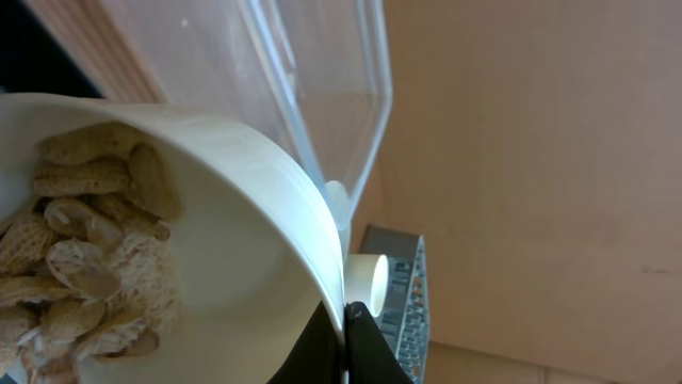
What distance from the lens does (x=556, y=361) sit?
107.7cm

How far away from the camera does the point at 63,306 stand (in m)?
0.12

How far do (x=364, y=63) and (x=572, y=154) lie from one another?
42.9 cm

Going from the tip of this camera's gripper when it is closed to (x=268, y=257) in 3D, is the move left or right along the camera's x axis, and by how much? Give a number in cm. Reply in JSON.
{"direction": "left", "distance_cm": 2.5}

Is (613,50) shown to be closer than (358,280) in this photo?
No

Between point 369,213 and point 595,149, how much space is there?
391 mm

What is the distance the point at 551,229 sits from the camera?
69.7 cm

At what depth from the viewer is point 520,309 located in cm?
93.6

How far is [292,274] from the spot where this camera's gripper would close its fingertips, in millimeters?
34

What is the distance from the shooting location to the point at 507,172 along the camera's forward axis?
2.068 ft

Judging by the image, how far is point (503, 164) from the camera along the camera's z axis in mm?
622

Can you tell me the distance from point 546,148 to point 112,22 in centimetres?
60.6

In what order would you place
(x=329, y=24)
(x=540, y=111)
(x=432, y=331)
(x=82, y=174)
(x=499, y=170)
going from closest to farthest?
(x=82, y=174) < (x=329, y=24) < (x=540, y=111) < (x=499, y=170) < (x=432, y=331)

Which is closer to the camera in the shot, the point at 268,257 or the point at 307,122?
the point at 268,257

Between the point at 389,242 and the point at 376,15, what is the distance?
426 millimetres

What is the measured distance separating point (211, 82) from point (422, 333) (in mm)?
927

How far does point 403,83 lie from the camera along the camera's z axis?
0.57 metres

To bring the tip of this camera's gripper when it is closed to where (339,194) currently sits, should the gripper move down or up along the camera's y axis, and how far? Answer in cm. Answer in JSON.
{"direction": "up", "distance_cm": 3.2}

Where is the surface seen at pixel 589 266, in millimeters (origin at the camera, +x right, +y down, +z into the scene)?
(532, 157, 736)

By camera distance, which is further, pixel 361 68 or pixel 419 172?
pixel 419 172

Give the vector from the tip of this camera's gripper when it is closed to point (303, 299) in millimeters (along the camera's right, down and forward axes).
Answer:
(-13, 5, 31)

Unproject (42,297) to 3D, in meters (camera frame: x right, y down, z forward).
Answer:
(-0.097, 0.034, 0.111)

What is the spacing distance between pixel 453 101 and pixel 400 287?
12.58 inches

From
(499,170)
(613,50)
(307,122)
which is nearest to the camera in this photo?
(307,122)

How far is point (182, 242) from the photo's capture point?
0.12 meters

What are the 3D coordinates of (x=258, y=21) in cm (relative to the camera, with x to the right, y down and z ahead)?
(-7.4, -15.1, 30.4)

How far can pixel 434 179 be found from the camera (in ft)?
2.29
